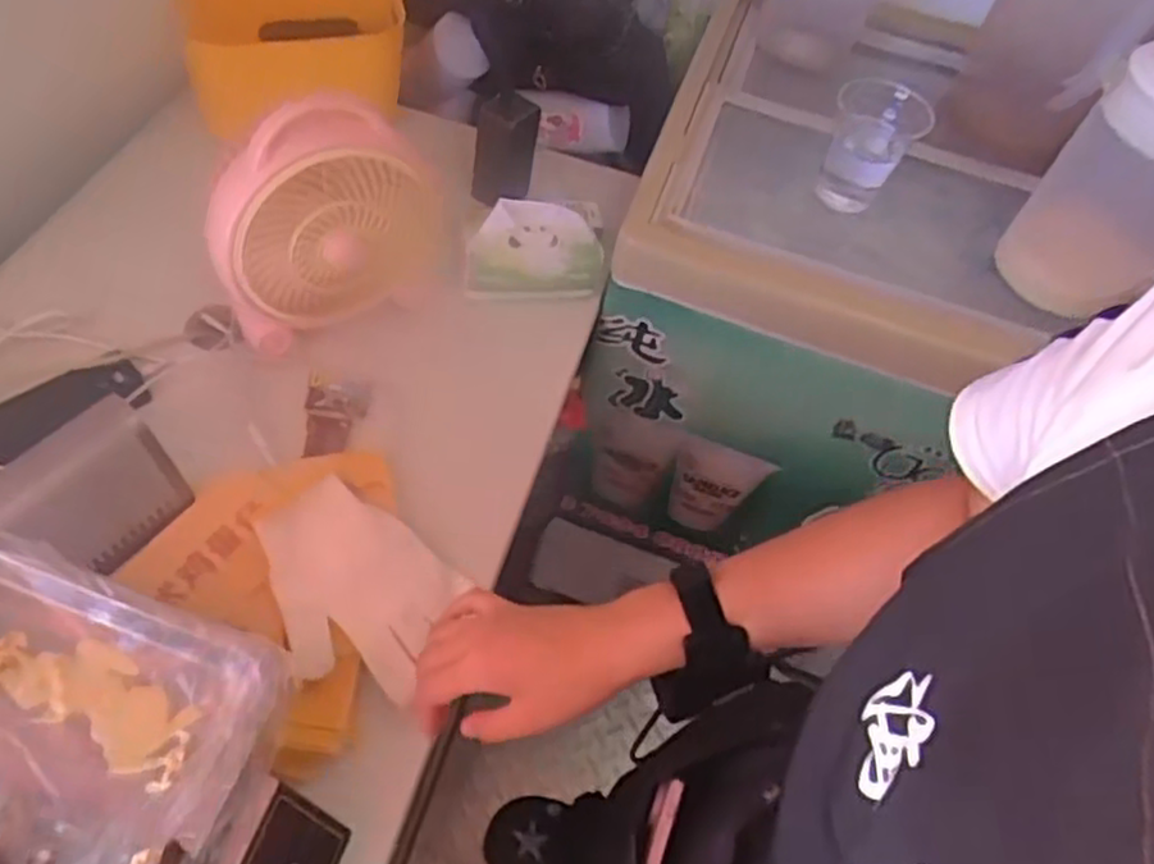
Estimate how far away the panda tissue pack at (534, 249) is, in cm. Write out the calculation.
Endpoints: (465, 248), (604, 249)
Physical span ~ 14.6 cm
Span in pixels = sqrt((604 - 465)**2 + (249 - 248)**2) = 139 px
Focal length ~ 870 px
Distance = focal length * physical span / span in pixels = 870 * 14.6 / 139 = 91.4 cm
